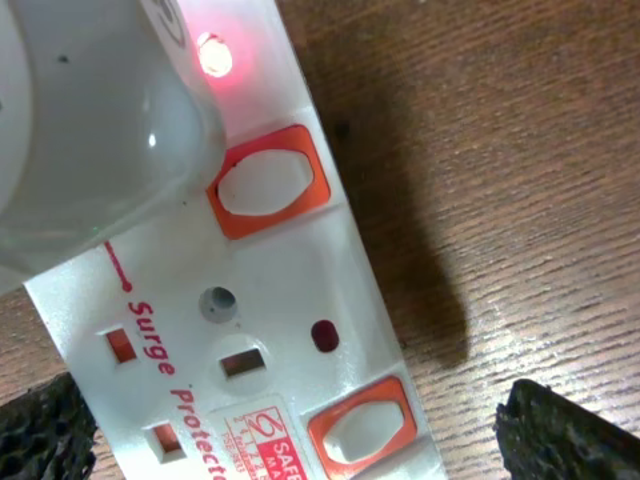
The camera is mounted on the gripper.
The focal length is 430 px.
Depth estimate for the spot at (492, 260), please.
10.6 centimeters

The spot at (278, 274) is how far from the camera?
8.6 centimeters

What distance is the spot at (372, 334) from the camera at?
9.0 centimeters

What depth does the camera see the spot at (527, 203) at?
10.3 centimeters

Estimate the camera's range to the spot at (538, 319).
11.0 centimeters

